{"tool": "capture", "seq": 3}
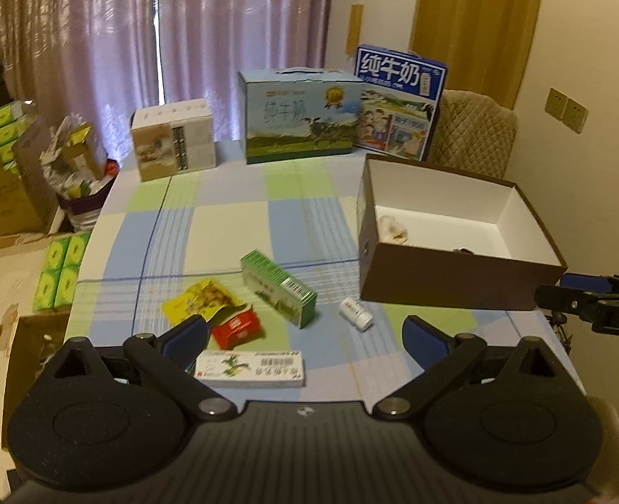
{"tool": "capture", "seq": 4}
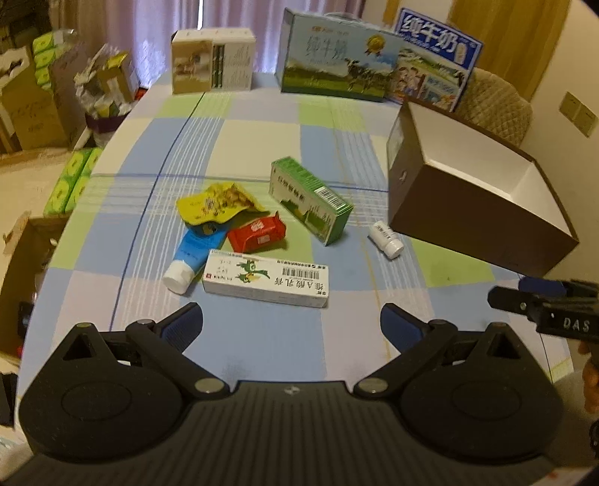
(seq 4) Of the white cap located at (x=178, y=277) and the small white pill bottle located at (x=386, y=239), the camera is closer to the white cap.
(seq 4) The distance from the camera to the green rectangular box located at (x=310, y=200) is 0.322 m.
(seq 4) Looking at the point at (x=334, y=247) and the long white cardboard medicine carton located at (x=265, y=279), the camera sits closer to the long white cardboard medicine carton located at (x=265, y=279).
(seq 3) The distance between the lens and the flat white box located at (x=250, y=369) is 0.329 m.
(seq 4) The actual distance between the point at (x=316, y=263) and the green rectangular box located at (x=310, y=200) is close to 0.074 m.
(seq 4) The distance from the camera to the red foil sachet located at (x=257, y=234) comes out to 0.304 m.
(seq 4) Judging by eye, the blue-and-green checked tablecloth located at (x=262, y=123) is 0.495 m from the camera.
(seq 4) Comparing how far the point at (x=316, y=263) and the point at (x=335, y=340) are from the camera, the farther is the point at (x=316, y=263).
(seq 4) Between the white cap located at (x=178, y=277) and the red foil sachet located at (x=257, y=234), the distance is 0.097 m.
